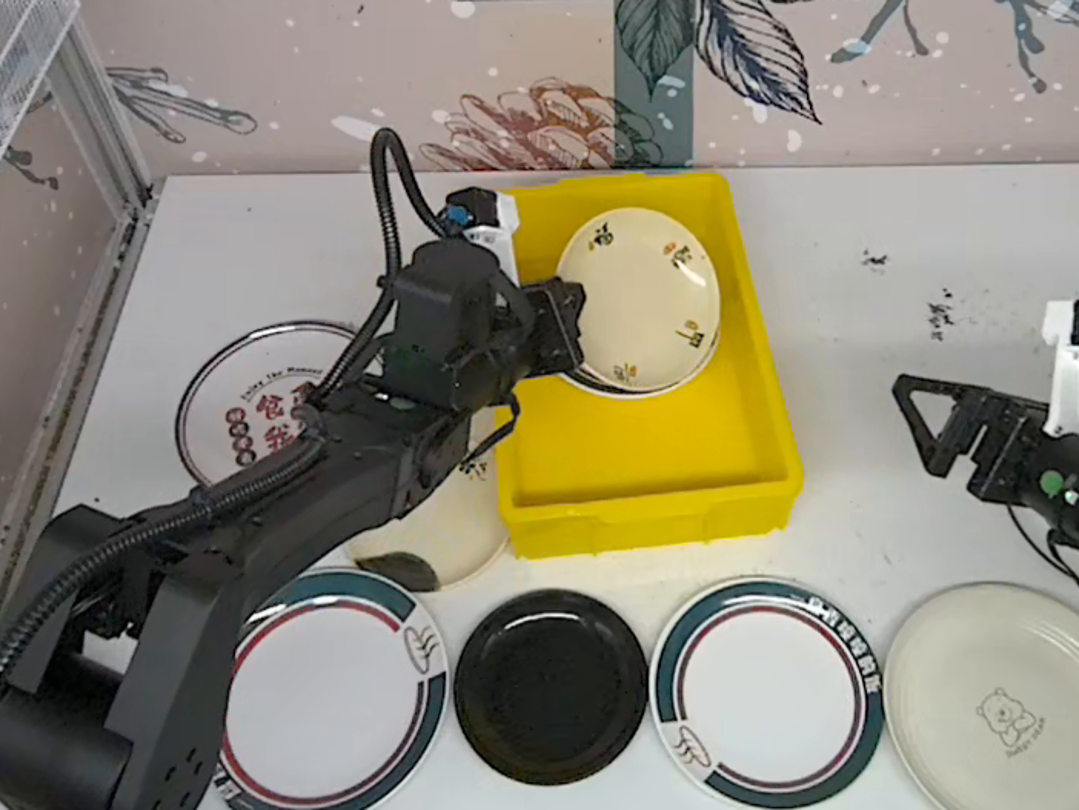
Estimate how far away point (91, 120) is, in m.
1.198
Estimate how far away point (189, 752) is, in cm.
48.2
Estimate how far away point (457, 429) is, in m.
0.707
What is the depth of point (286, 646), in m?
0.894
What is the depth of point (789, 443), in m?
0.924
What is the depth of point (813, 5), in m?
1.145
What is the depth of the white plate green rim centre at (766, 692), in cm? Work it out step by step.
Endpoints: (714, 797), (819, 588)
Real span ≈ 18.1 cm
Apparent span = √((819 - 714)² + (797 - 588)²) = 234 px
Focal length ≈ 1120 px
Distance = focal length × real span / apparent span = 1120 × 18.1 / 234 = 86.6 cm
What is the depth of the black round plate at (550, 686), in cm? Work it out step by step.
Endpoints: (493, 608), (606, 763)
Real span ≈ 15.0 cm
Apparent span = √((606 - 493)² + (763 - 608)²) = 192 px
Distance = focal length × real span / apparent span = 1120 × 15.0 / 192 = 87.5 cm
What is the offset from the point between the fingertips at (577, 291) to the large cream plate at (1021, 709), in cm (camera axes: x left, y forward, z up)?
-34.4, -5.1, -32.2
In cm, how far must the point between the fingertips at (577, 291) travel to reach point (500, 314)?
11.8
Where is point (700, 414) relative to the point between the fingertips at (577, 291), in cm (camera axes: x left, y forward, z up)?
-11.1, 12.3, -11.6
